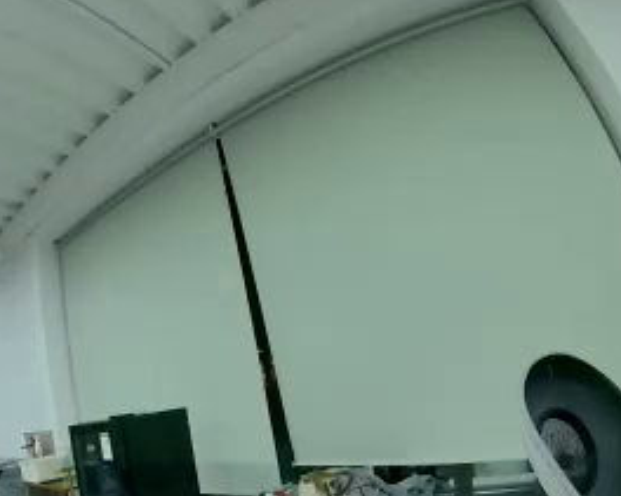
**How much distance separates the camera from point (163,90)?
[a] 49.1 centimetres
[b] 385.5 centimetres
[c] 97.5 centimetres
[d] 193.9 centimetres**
d

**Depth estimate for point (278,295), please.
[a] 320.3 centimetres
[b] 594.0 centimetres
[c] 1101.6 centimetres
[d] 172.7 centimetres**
d

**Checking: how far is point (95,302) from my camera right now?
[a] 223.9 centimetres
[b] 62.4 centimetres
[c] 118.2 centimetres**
a

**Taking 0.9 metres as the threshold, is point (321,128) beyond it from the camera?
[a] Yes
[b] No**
a

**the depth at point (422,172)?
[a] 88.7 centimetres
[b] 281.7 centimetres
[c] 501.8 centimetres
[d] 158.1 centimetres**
d

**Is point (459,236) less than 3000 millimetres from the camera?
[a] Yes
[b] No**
a

